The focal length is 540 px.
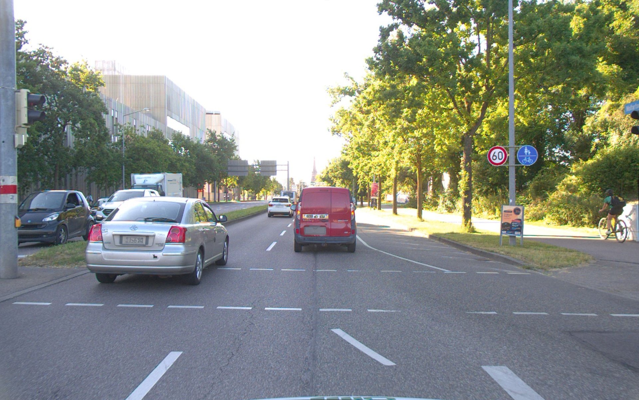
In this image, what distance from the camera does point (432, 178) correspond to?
56.3m

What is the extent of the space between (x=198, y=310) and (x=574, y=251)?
1138 centimetres

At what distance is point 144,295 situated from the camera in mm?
8405

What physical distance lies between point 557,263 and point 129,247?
9.46 m

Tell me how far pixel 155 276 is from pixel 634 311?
7.08 metres

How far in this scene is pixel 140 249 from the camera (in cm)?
786

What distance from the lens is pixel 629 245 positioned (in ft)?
53.5

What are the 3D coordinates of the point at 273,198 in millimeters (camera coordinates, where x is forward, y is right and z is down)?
(38052, -3668, 134)

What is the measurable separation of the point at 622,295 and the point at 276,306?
6.02 metres

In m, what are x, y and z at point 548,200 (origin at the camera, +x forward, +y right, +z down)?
(28.99, 12.10, 0.18)

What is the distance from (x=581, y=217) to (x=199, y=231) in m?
20.4

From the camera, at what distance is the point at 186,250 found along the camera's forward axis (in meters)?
8.30

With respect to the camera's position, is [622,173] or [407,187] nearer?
[622,173]

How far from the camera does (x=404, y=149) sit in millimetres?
29216

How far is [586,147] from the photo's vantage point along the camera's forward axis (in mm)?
33893

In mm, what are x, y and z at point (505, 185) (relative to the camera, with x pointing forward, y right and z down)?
(38299, 12876, -743)

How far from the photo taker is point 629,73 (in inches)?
1298

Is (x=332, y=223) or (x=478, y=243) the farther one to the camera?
(x=478, y=243)

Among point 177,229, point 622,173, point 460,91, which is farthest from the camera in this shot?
point 622,173

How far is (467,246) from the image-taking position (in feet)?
55.0

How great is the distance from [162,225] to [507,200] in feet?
94.0

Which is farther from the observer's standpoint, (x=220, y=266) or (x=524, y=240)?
(x=524, y=240)

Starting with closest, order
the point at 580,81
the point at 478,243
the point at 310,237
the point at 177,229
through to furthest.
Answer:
1. the point at 177,229
2. the point at 310,237
3. the point at 478,243
4. the point at 580,81
